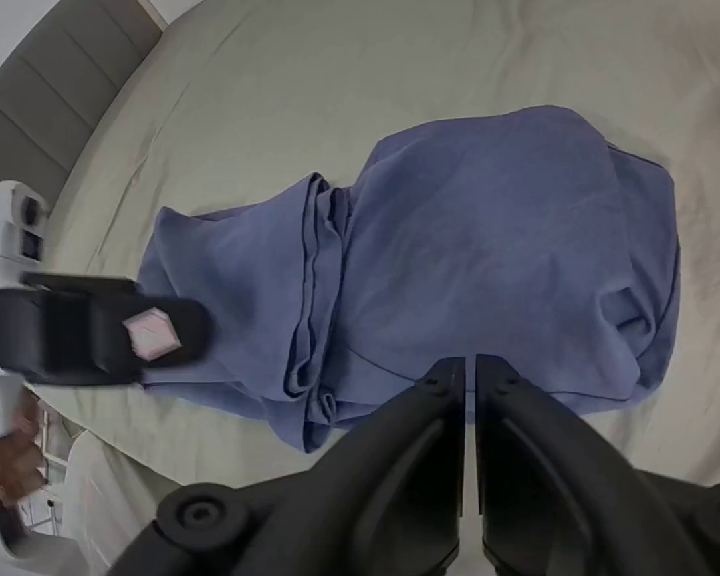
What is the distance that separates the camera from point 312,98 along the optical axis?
353 mm

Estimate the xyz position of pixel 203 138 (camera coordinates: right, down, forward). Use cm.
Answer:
(-20.5, -17.1, 43.2)

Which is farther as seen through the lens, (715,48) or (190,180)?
(190,180)

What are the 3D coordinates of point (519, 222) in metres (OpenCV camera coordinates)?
(0.090, -0.036, 0.197)

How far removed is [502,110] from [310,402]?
0.243m

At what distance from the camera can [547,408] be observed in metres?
0.077

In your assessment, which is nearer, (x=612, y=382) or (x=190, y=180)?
(x=612, y=382)

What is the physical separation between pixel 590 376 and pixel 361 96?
29.3cm

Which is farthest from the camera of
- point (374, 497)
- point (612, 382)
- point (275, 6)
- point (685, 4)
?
point (275, 6)

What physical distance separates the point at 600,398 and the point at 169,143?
1.874 feet

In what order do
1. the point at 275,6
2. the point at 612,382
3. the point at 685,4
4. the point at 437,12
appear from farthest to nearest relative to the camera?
1. the point at 275,6
2. the point at 437,12
3. the point at 685,4
4. the point at 612,382

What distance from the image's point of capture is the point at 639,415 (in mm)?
145

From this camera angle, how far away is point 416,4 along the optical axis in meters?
0.346

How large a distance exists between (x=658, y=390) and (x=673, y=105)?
195 mm

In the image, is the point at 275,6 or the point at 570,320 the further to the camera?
the point at 275,6

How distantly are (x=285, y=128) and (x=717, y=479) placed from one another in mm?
427

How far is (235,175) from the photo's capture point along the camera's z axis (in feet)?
1.189

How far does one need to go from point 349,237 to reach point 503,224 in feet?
0.343

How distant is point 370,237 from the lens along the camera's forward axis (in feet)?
0.814

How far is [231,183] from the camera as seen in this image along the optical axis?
0.360 metres

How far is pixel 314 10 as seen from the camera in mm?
456

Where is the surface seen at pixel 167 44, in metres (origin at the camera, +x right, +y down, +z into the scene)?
(-0.590, -0.613, 0.840)

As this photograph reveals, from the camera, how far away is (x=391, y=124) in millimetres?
285
